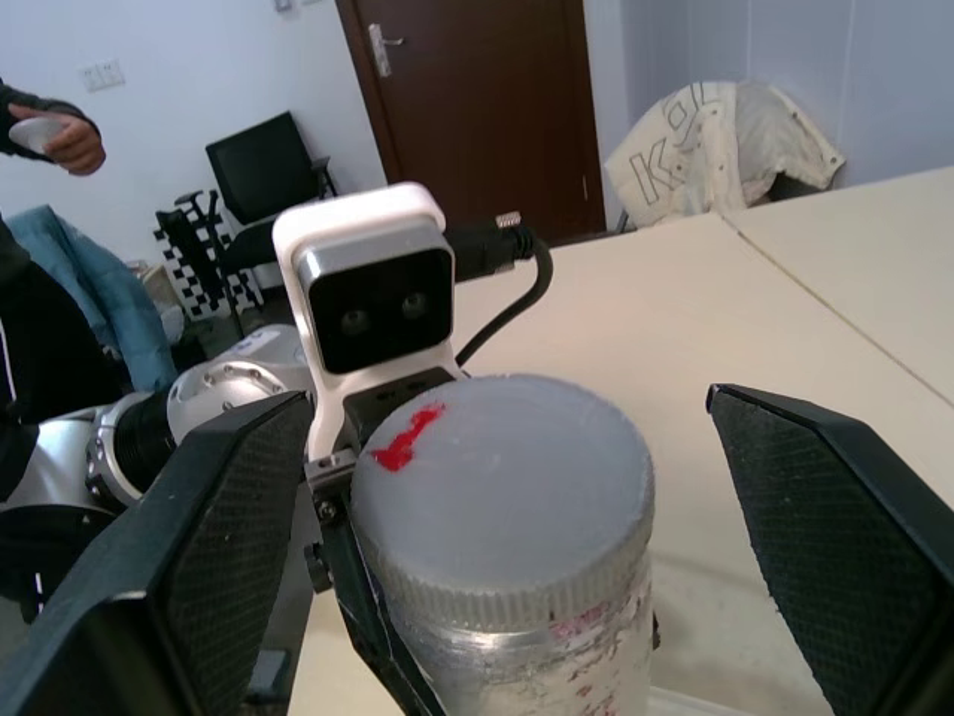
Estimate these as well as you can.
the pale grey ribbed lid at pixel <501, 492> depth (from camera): 8.8cm.
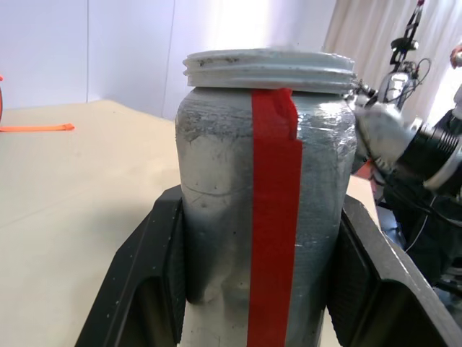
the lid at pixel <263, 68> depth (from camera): 6.0cm.
